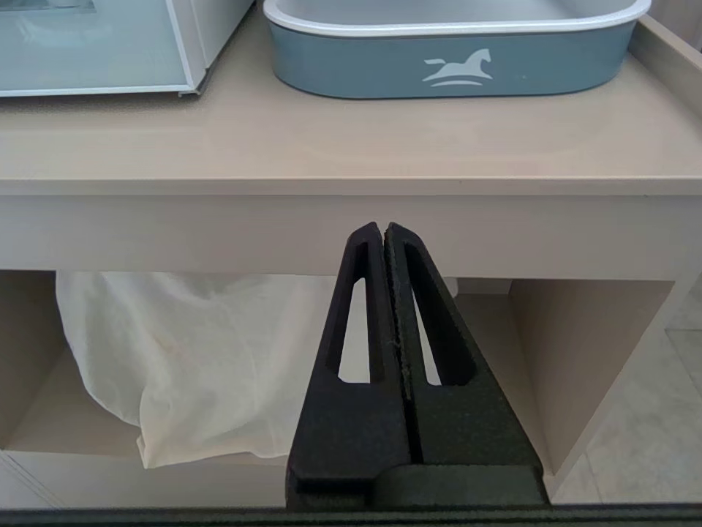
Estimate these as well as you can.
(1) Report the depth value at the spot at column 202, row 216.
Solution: 35.4 centimeters
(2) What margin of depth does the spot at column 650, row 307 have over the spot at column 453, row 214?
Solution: 8.8 centimeters
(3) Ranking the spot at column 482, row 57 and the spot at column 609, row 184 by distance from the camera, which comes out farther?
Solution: the spot at column 482, row 57
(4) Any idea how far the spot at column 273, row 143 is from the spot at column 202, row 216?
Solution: 7.7 centimeters
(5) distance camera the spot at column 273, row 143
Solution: 36.1 centimeters
